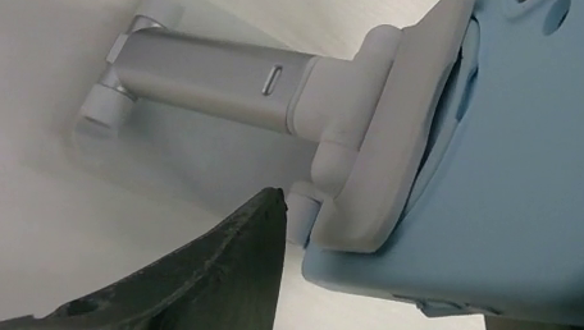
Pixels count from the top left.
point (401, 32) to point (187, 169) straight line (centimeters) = 10
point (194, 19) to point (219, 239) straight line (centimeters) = 11
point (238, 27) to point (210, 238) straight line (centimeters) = 11
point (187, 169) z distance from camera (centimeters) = 20
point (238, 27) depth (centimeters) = 21
